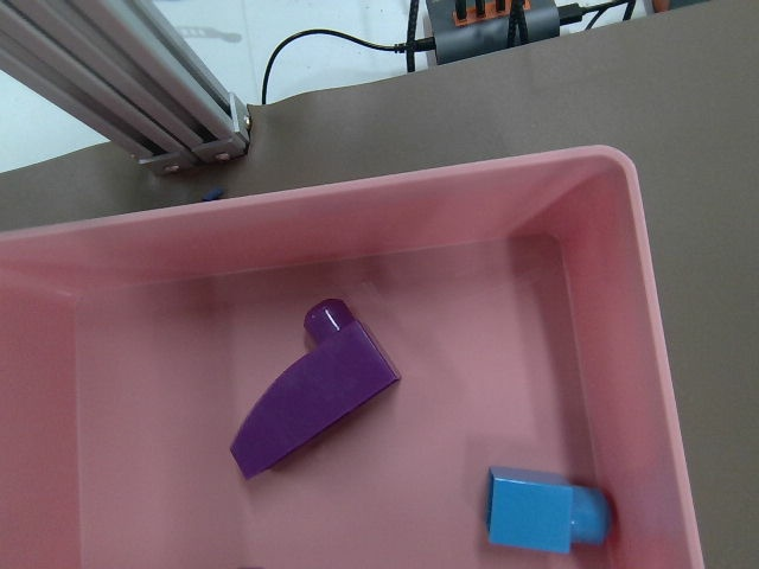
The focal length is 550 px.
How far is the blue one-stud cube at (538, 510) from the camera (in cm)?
28.2
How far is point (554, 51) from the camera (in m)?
0.334
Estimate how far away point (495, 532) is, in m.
0.267
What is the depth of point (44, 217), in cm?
36.2
